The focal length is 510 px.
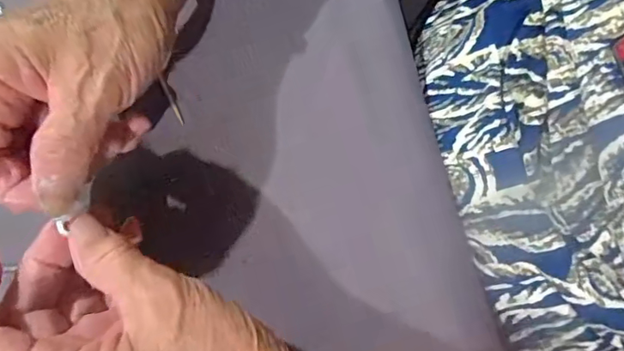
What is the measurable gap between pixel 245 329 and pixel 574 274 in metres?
0.168

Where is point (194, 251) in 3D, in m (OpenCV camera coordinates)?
(-0.062, 0.041, 0.272)

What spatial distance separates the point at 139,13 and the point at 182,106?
8.0 centimetres

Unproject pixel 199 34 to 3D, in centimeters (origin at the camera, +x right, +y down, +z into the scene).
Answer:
(-6.5, -8.1, 29.4)

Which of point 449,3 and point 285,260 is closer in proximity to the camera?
point 285,260

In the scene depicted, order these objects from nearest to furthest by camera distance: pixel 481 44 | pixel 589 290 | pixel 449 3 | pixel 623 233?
pixel 623 233
pixel 589 290
pixel 481 44
pixel 449 3

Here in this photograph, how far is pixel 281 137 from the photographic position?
0.948 ft

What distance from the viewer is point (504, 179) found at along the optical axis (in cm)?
26.7

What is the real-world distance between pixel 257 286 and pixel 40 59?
14.5cm

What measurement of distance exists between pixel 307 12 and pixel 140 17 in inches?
4.52

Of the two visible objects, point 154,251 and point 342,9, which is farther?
point 342,9

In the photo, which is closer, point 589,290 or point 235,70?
point 589,290

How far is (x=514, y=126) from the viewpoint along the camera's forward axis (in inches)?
10.28

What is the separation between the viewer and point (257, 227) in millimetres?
277

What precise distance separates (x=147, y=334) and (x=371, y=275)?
0.416ft

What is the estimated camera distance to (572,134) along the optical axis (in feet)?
0.760

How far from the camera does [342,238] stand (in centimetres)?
28.1

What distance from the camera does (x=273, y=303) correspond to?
0.266 metres

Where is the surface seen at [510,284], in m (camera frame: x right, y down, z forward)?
(0.113, 0.062, 0.286)

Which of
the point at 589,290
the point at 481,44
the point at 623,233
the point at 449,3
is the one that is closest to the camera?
the point at 623,233

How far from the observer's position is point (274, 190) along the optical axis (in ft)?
0.923

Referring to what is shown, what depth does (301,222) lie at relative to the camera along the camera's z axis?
0.917 feet

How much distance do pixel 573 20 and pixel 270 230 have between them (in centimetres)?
17.8
